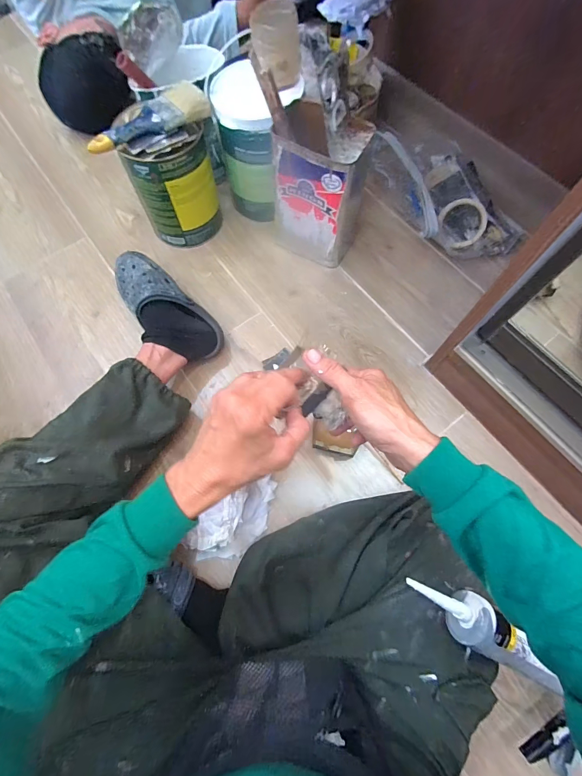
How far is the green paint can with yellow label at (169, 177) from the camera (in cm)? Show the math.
Endpoints: (168, 136), (201, 244)
True span ~ 22.7 cm
Span in pixels = sqrt((201 - 168)**2 + (244 - 136)**2) = 113 px
Focal length ~ 340 px
Depth = focal length * true span / span in pixels = 340 * 22.7 / 113 = 68.3 cm
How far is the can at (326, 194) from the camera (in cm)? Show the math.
Endpoints: (320, 105), (294, 252)
True span ~ 28.8 cm
Span in pixels = sqrt((320 - 294)**2 + (252 - 105)**2) = 149 px
Depth = focal length * true span / span in pixels = 340 * 28.8 / 149 = 65.7 cm
